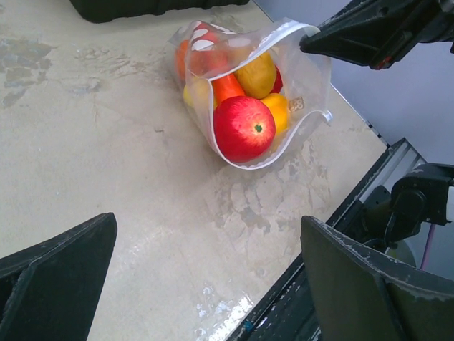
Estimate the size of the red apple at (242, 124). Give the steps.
True size ≈ 7.2 cm
Opposite edges: (233, 97), (254, 157)
Apparent size = √((254 − 233)² + (157 − 97)²) = 64 px
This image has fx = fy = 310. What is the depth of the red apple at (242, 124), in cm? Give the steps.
Distance from the camera = focal length × true size ÷ apparent size = 310 × 7.2 ÷ 64 = 34.9 cm
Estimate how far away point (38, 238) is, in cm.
30.7
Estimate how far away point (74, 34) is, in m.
0.448
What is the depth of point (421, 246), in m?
0.540
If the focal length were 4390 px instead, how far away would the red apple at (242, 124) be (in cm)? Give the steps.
Distance from the camera = focal length × true size ÷ apparent size = 4390 × 7.2 ÷ 64 = 493.9 cm
